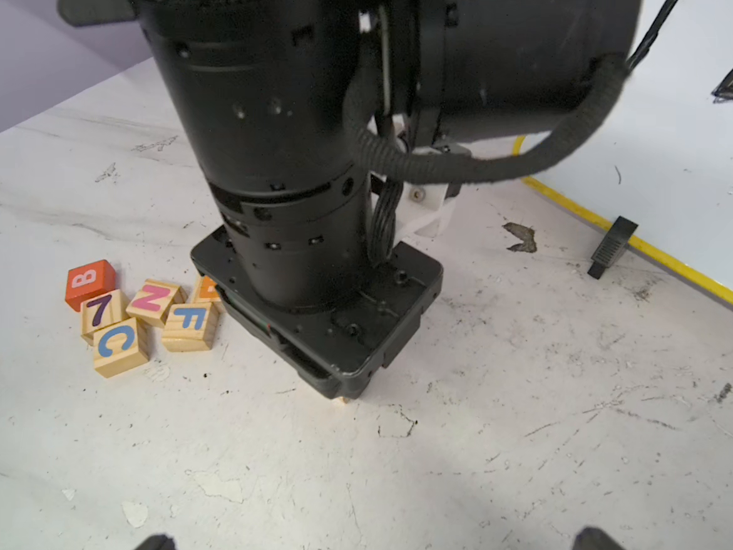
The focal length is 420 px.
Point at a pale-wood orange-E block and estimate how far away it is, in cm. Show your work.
Position in the image: (156, 295)
Edge pixels: (142, 321), (169, 284)
Span in the image = sqrt((169 - 142)^2 + (321 - 284)^2) = 46 px
Actual span ≈ 3.1 cm
Depth = focal length * actual span / span in the image = 420 * 3.1 / 46 = 28.3 cm
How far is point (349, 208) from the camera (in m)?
0.143
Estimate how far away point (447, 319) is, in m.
0.293
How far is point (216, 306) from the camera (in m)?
0.306
